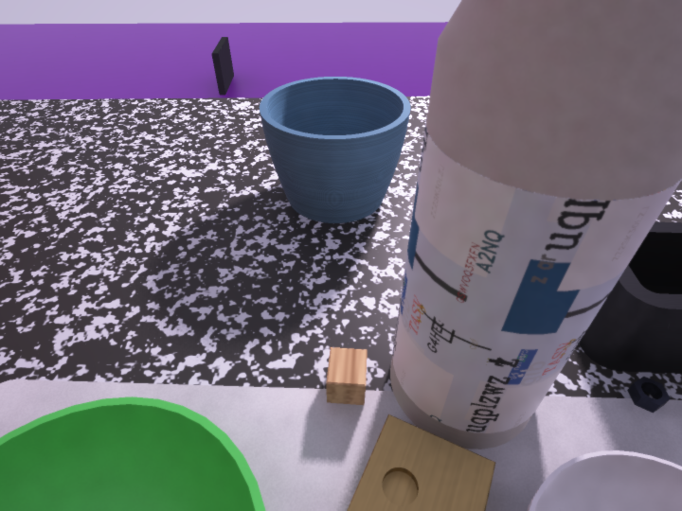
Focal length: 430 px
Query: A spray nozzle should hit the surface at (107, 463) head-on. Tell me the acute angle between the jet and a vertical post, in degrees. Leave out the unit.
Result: 42
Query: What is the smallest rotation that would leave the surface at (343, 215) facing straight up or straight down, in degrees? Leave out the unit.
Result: 74
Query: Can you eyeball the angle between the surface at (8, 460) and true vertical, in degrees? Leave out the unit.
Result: 25
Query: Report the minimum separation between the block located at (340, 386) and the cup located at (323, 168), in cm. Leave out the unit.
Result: 10.9
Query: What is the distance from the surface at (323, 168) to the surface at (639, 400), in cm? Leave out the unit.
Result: 19.7
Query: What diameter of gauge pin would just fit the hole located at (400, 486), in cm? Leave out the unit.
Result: 1.3
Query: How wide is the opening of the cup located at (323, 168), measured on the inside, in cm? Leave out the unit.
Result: 8.8
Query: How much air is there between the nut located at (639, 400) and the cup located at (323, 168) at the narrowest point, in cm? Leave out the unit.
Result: 17.2
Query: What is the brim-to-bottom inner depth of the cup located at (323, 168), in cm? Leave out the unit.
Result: 6.5
